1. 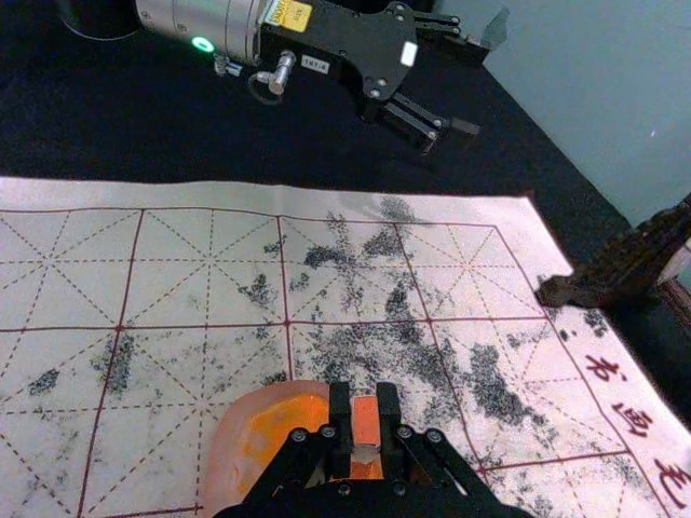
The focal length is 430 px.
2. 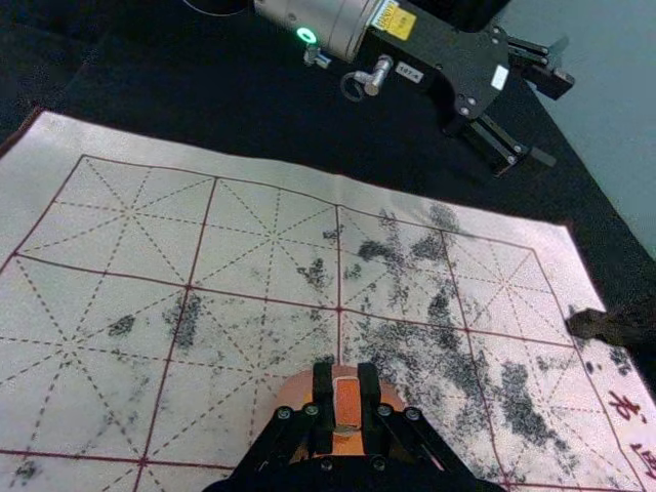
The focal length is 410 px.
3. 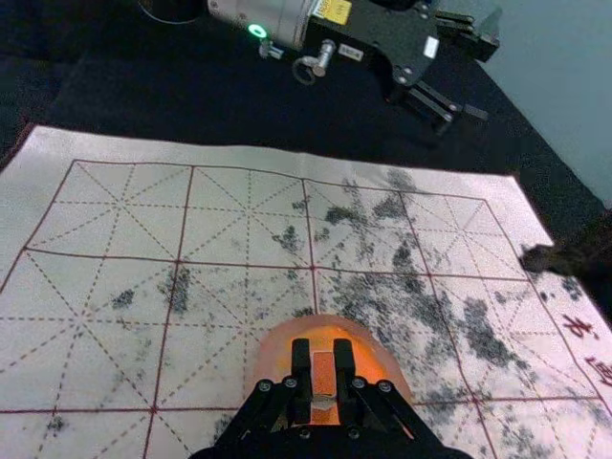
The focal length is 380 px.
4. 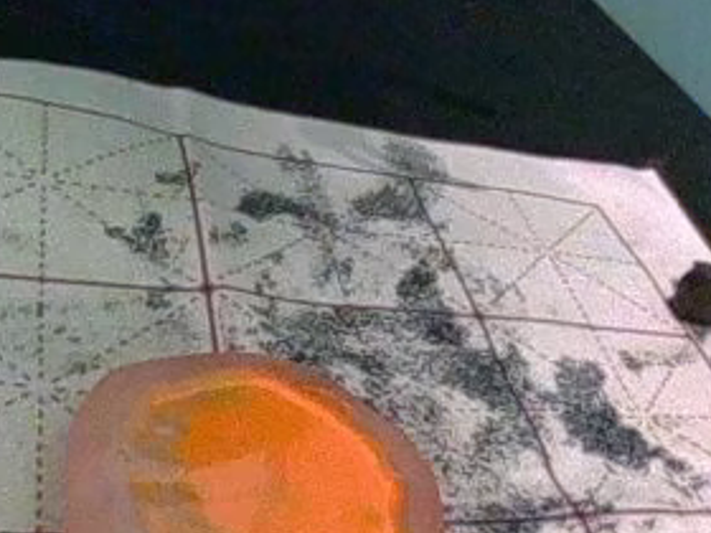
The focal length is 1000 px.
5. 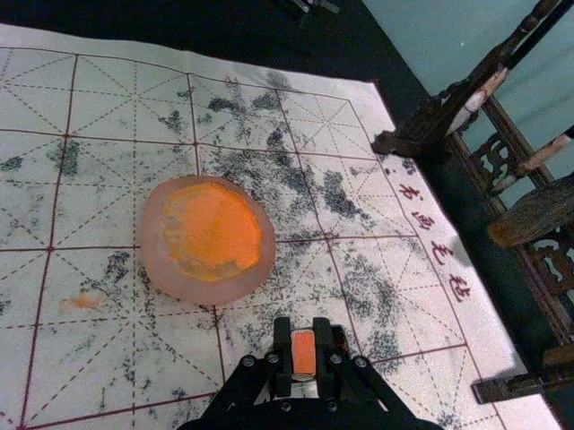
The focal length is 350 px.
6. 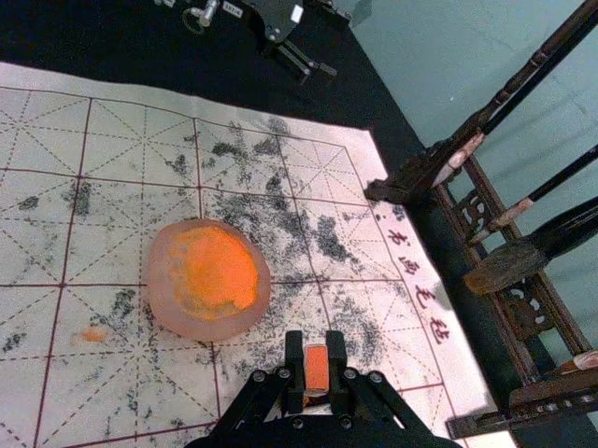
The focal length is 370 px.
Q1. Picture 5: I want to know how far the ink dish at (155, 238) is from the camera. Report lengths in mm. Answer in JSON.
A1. {"value_mm": 236}

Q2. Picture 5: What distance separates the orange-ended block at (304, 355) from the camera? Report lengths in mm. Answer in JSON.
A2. {"value_mm": 149}

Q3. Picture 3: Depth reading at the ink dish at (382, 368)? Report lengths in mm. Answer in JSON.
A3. {"value_mm": 230}

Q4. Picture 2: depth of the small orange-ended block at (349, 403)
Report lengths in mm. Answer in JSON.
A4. {"value_mm": 152}

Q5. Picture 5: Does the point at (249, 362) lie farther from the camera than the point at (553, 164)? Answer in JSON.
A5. {"value": false}

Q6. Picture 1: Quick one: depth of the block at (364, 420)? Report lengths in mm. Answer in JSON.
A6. {"value_mm": 153}

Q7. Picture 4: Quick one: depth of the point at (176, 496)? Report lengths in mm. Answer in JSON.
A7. {"value_mm": 244}

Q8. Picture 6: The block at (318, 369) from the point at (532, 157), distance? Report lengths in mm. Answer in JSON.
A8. {"value_mm": 412}

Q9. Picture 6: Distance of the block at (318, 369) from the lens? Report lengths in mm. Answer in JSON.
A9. {"value_mm": 150}

